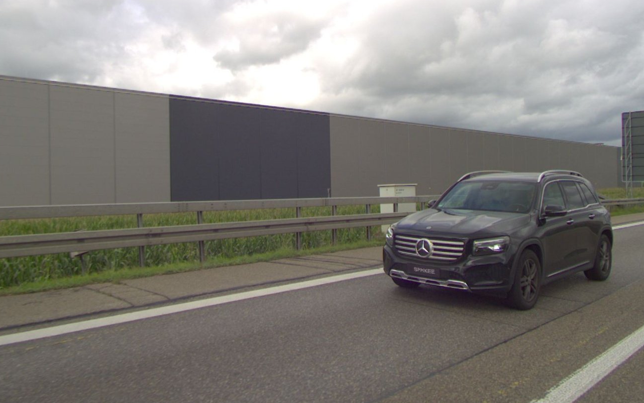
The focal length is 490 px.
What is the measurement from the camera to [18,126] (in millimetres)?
48738

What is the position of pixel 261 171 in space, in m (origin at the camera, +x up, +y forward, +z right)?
(4.21, 72.07, -8.99)

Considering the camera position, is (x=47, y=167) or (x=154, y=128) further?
(x=154, y=128)

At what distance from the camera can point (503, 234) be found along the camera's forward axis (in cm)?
621

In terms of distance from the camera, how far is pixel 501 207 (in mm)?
8582

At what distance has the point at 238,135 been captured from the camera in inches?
2710

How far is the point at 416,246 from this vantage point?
6744 mm

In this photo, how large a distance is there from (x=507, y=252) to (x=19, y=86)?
184 feet

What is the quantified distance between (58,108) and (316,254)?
169 ft

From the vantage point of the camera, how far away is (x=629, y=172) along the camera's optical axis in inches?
1803

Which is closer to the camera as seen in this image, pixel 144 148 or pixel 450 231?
pixel 450 231

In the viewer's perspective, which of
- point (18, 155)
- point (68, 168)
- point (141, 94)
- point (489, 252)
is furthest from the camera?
point (141, 94)

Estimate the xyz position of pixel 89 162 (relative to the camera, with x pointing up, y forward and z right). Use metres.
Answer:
(4.33, 54.08, -26.74)

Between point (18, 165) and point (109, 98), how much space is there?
1255 cm

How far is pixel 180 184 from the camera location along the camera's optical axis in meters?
62.5

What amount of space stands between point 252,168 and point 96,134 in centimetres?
2300

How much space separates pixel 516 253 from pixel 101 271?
12257mm

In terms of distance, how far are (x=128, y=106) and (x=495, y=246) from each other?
191 feet

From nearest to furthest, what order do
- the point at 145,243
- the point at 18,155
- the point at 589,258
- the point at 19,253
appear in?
1. the point at 19,253
2. the point at 589,258
3. the point at 145,243
4. the point at 18,155

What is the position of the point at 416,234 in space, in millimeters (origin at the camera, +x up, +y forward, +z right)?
(-423, 6852, 1243)

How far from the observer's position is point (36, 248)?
7126 millimetres

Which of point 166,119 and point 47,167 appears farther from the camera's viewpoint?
point 166,119

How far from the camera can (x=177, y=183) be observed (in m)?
62.3
